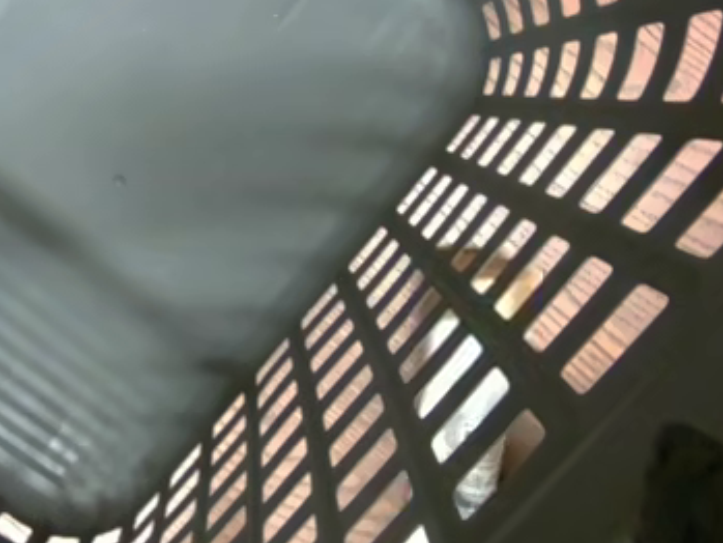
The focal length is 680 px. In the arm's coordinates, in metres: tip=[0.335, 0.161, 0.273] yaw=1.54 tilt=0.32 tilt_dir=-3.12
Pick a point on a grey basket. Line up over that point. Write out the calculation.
Grey basket: pixel (684, 166)
Spot straight below the gripper: (288, 219)
Gap right in the image ≈ 0.095 m
Gap up in the image ≈ 0.038 m
Image right, in the arm's axes = (cos(yaw), sin(yaw)) = (cos(1.54), sin(1.54)) = (0.031, 1.000)
Image up, in the arm's axes = (-sin(yaw), cos(yaw)) = (-1.000, 0.031)
Move = gap right * image right + gap up * image up = 0.095 * (0.031, 1.000) + 0.038 * (-1.000, 0.031) = (-0.035, 0.096) m
Target = tip + move = (0.335, 0.161) + (-0.035, 0.096) = (0.300, 0.257) m
Distance to move = sqrt((-0.035)^2 + 0.096^2) = 0.102 m
Lined up before moving (within 0.02 m)? 0.102 >= 0.02, so no
